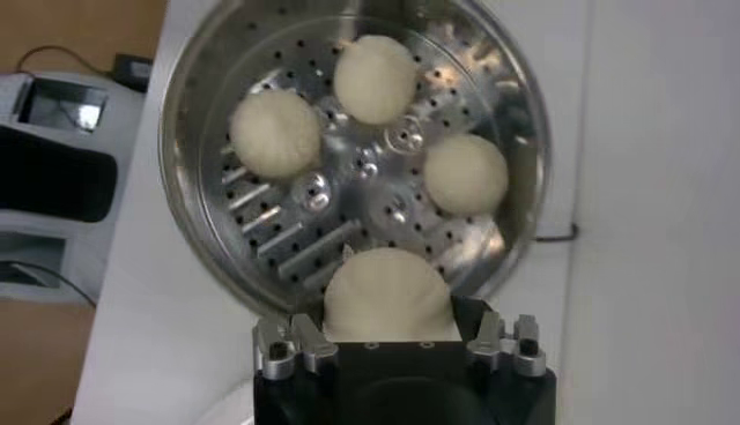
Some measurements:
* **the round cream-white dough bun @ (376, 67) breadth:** 0.070 meters.
